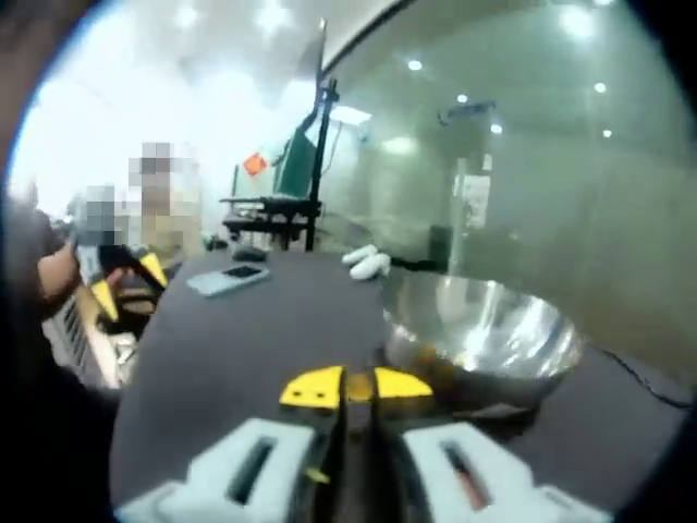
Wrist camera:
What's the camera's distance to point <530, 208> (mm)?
424 mm
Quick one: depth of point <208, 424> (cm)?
11 cm
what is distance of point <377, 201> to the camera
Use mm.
1012 mm
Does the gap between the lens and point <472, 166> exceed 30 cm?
Yes
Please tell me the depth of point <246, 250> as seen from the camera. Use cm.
55 cm
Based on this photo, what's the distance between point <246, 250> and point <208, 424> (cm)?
50 cm
